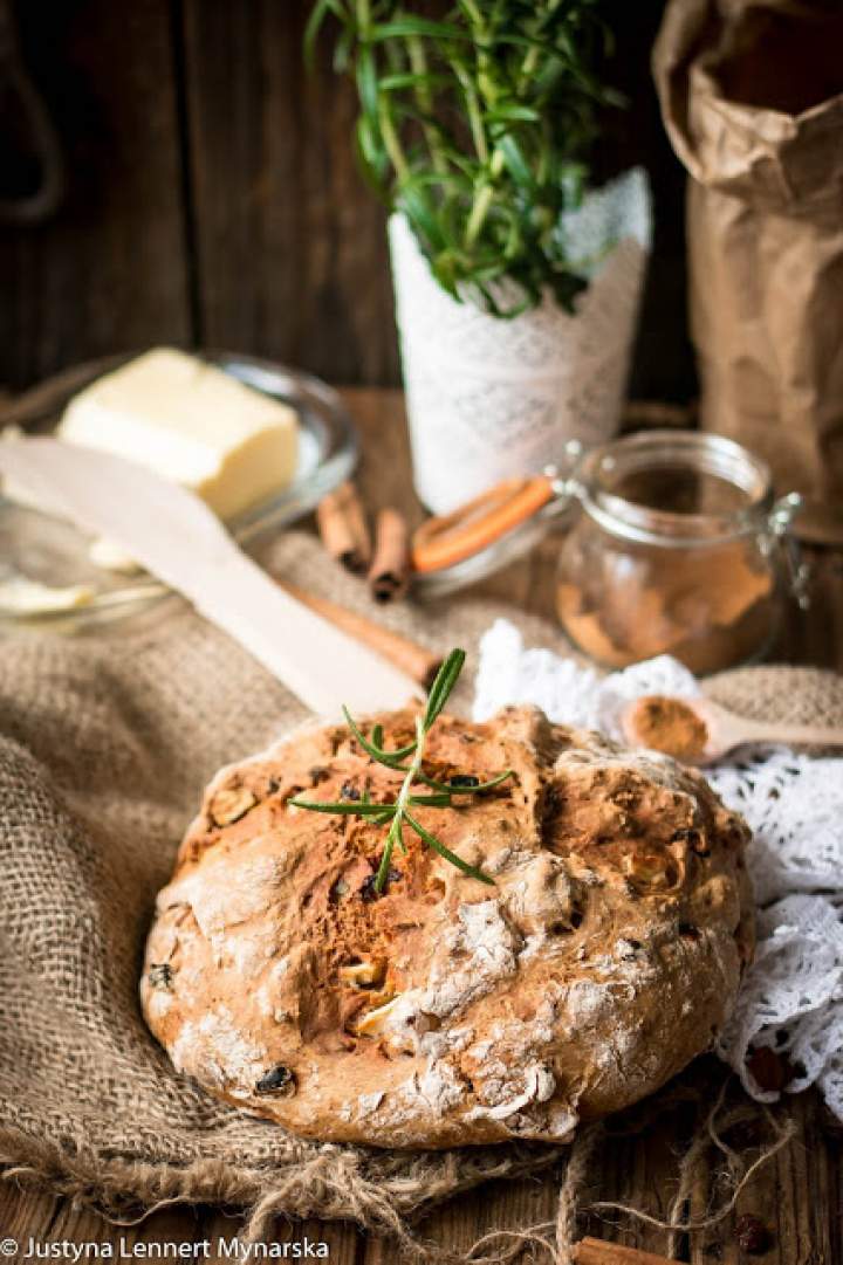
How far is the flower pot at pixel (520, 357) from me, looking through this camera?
87.4 centimeters
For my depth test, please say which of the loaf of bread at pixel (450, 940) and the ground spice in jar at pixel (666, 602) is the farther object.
the ground spice in jar
